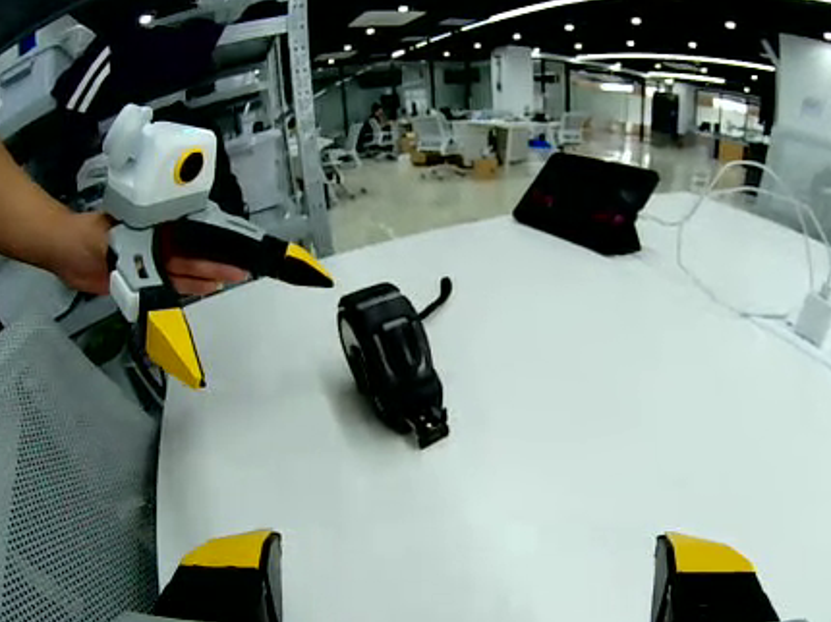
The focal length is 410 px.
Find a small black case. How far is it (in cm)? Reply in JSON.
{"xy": [389, 354], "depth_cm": 25.0}
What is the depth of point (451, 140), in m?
4.63
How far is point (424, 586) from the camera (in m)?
0.18
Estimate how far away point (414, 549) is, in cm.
19.6
